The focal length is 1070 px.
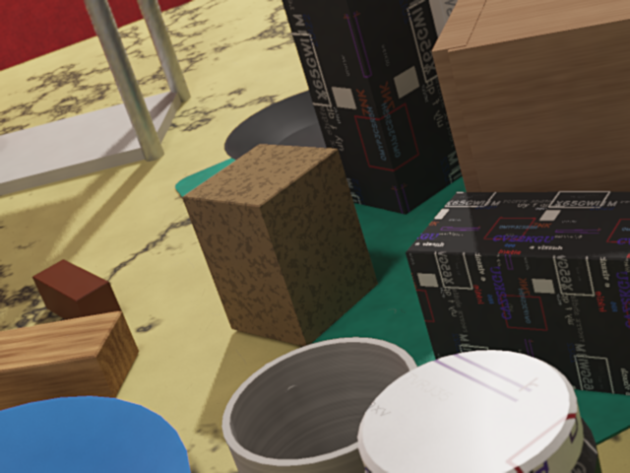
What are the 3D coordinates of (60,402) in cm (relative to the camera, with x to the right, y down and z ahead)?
(-14.4, 9.4, 60.6)

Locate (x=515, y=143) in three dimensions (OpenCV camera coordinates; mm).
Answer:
(103, -48, 549)

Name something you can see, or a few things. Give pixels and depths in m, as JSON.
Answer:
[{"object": "block", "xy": [75, 292], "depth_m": 0.722}, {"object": "box", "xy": [283, 241], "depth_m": 0.601}]

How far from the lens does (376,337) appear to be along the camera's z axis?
24.18 inches

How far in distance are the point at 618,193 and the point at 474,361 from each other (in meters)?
0.206

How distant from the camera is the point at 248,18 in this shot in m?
1.379

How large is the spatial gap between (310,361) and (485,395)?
0.435 ft

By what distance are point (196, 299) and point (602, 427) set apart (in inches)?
12.55

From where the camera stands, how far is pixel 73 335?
0.655 m

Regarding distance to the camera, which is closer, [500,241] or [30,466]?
[500,241]

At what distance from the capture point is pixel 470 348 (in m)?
0.542

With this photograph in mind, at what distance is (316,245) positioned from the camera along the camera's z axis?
622 mm

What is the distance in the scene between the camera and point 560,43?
51.6cm

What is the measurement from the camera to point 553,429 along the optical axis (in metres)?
0.308

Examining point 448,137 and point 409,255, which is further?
point 448,137

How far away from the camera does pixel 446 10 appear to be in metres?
0.832

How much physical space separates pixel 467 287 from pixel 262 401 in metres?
0.130

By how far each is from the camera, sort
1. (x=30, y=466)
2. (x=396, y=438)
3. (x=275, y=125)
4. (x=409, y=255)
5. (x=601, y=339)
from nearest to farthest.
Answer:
(x=396, y=438) → (x=601, y=339) → (x=409, y=255) → (x=30, y=466) → (x=275, y=125)
